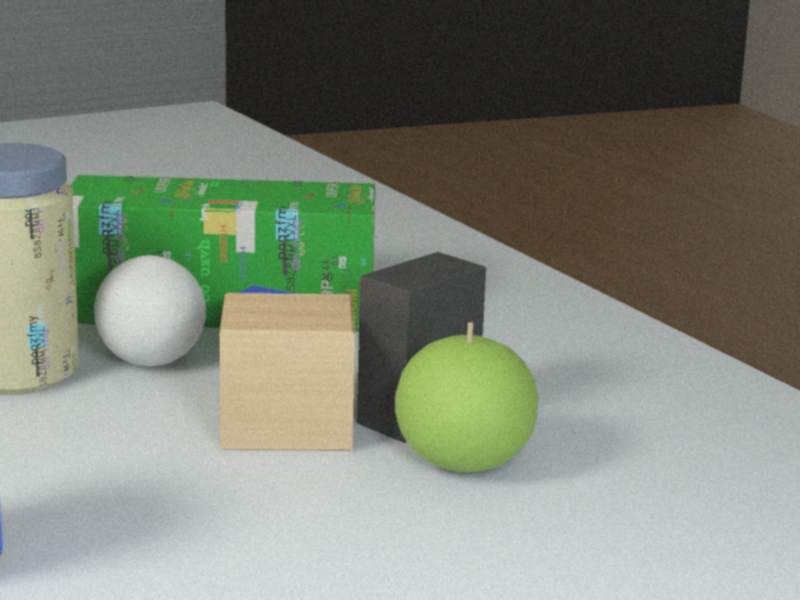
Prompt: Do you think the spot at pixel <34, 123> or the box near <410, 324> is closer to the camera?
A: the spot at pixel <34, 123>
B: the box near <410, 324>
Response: B

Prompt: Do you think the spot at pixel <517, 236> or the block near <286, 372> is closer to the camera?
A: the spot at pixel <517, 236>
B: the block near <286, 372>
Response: B

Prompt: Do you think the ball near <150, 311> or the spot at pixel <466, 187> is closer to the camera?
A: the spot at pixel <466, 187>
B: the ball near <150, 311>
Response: B

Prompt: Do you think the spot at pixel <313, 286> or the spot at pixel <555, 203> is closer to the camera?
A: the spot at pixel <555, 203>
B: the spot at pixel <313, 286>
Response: B

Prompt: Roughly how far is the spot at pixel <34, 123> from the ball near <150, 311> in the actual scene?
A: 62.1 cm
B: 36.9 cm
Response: A

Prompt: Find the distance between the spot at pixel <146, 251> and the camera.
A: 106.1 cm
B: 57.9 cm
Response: A

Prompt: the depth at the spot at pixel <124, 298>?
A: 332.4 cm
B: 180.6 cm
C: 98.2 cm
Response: C

